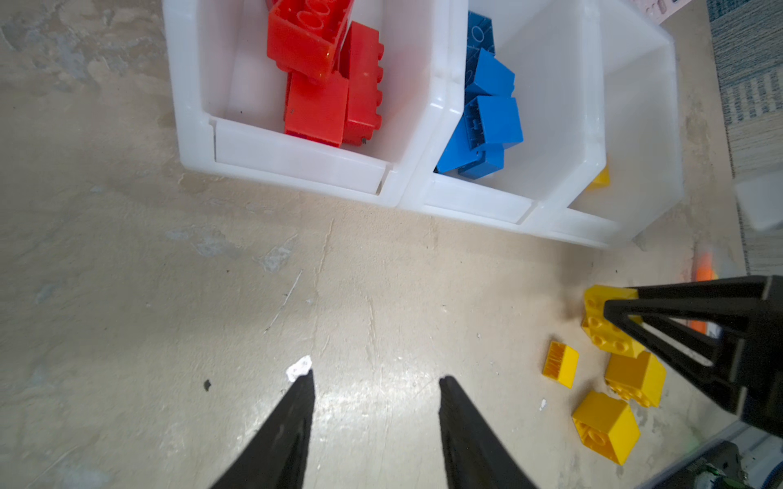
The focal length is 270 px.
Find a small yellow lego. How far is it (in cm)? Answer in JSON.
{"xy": [604, 421], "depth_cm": 24.7}
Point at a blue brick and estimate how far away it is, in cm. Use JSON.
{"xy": [487, 165], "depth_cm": 21.2}
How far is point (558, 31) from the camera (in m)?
0.208
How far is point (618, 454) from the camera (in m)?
0.240
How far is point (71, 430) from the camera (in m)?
0.135
